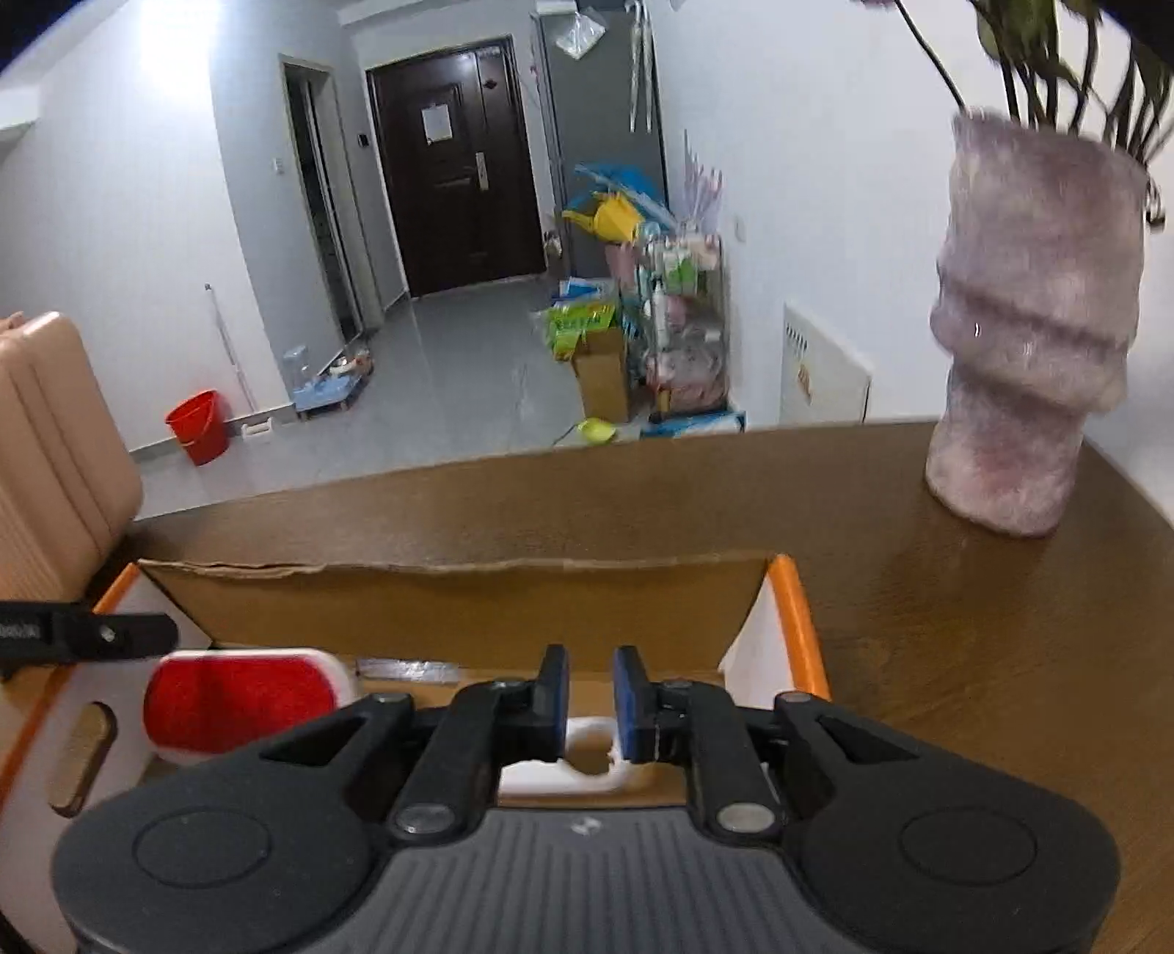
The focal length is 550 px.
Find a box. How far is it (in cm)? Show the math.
Pixel: (601, 352)
Edge pixels: (577, 377), (627, 374)
Size in pixels = √((627 − 577)² + (377 − 374)²) = 50 px
Real size ≈ 17.6 cm
Depth = focal length × real size ÷ size in pixels = 550 × 17.6 ÷ 50 = 193.6 cm
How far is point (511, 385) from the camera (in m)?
2.419
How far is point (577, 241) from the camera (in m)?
2.475
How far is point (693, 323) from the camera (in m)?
1.739
